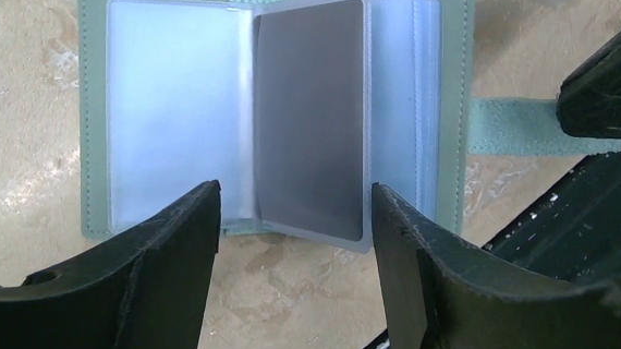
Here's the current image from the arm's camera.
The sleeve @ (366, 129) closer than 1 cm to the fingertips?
no
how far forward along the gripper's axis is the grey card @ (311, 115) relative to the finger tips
roughly 1.0 in
